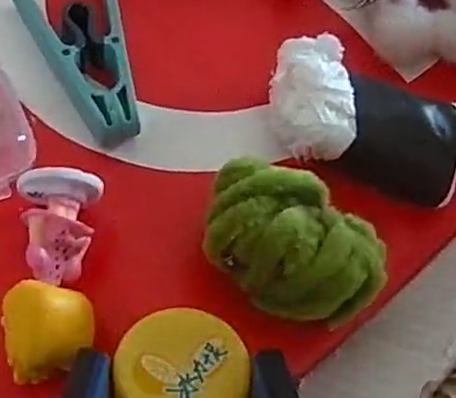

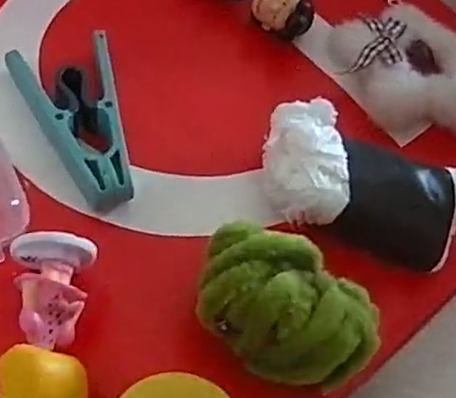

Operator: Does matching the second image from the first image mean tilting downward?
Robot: No
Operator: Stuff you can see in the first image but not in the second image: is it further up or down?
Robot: Down
